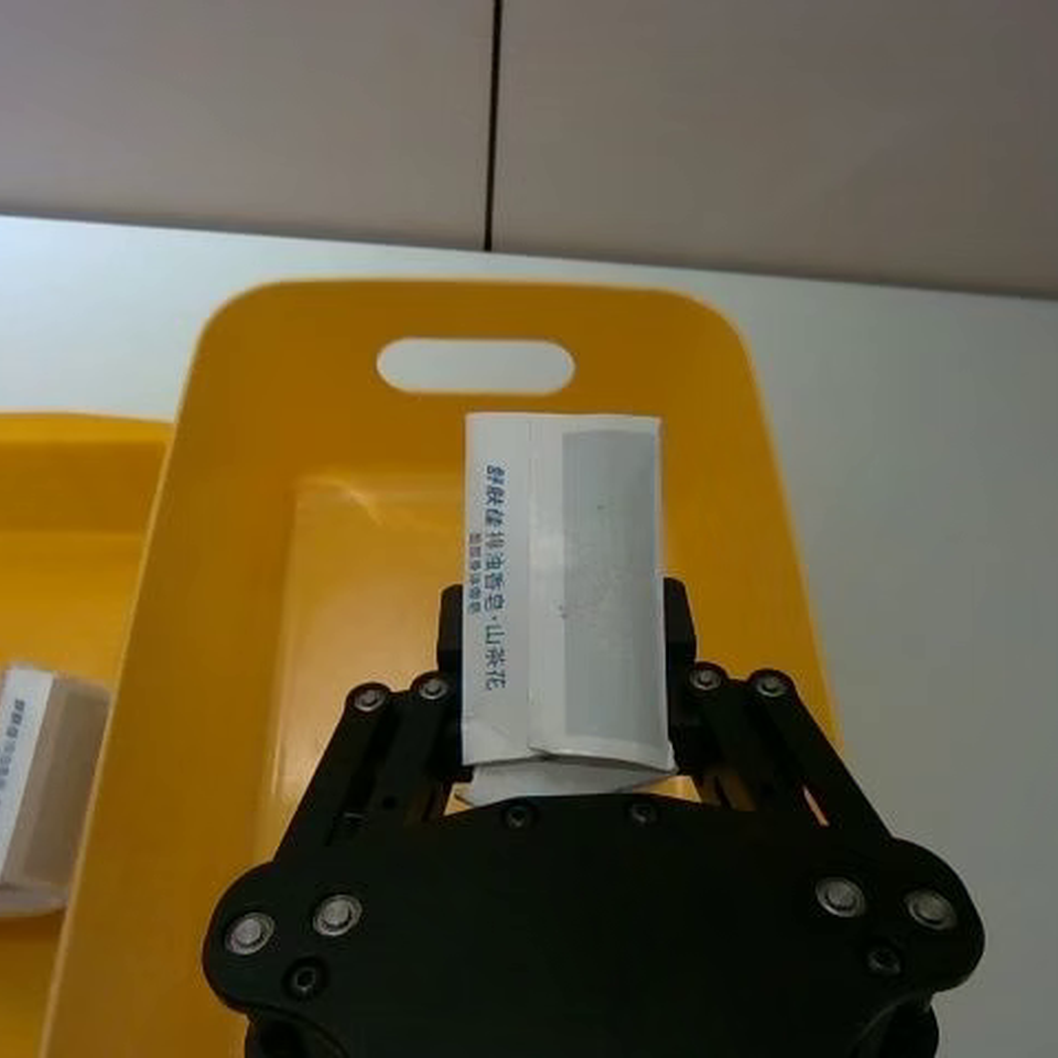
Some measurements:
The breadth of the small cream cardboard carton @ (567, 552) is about 3 cm.
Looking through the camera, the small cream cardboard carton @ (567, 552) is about 15 cm away.
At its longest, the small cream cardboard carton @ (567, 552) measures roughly 6 cm.
